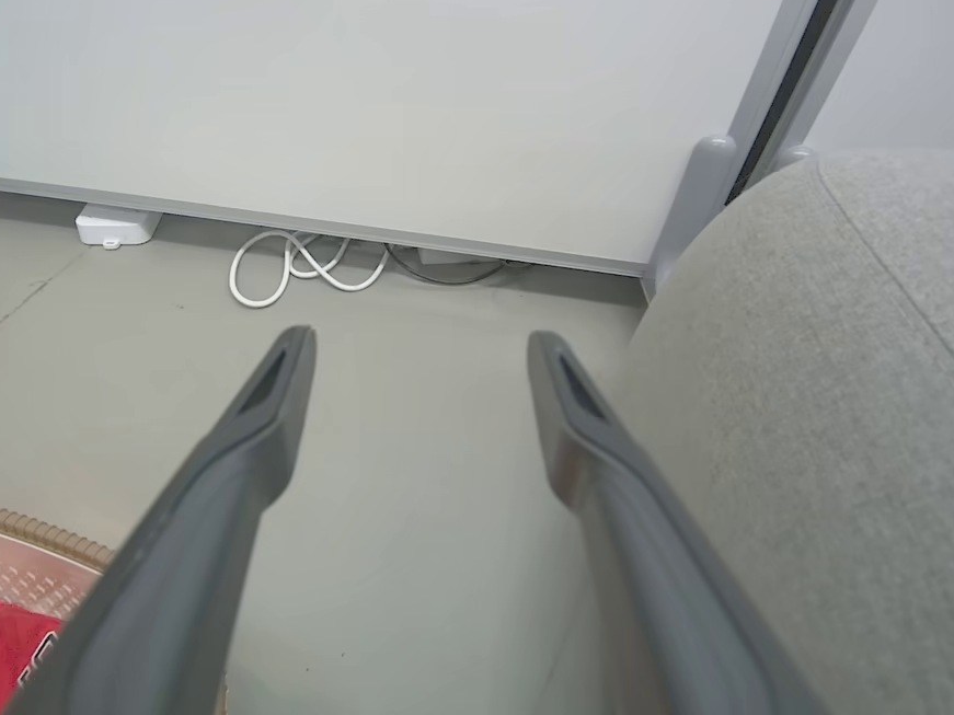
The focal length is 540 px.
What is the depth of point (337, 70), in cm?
54.4
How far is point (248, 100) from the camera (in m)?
0.577
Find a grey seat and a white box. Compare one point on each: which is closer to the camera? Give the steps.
Grey seat: pixel (874, 395), depth ~ 16.7 cm
White box: pixel (110, 226), depth ~ 72.1 cm
Depths: 16.7 < 72.1
Closer: grey seat
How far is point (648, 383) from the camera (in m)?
0.328
